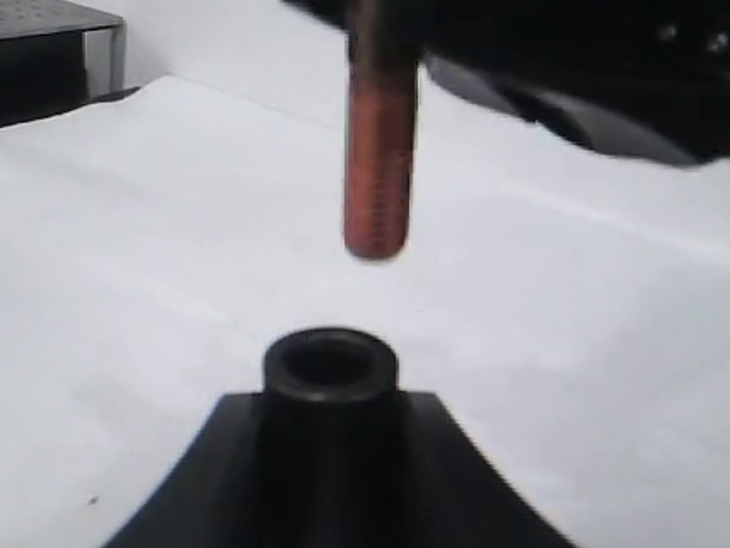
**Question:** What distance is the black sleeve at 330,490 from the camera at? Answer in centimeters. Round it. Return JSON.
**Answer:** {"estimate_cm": 11}

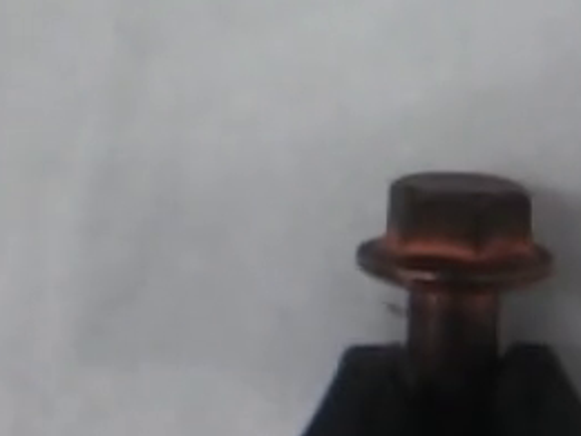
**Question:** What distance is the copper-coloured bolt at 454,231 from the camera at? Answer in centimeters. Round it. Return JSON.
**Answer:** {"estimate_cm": 10}

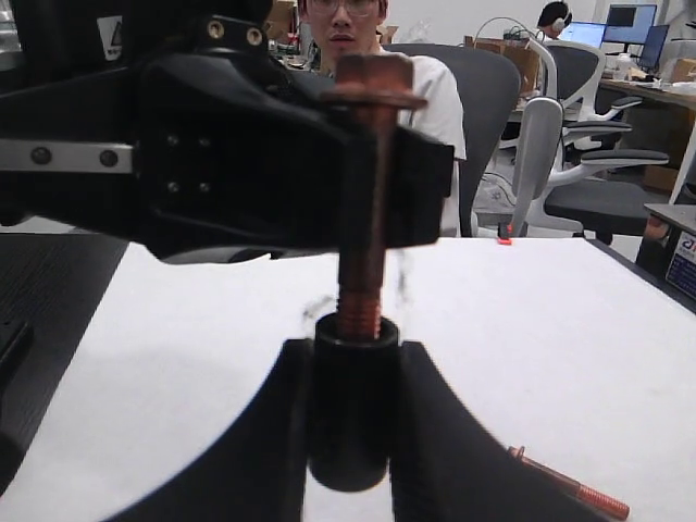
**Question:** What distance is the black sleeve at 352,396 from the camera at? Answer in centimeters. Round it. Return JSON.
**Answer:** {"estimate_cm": 11}

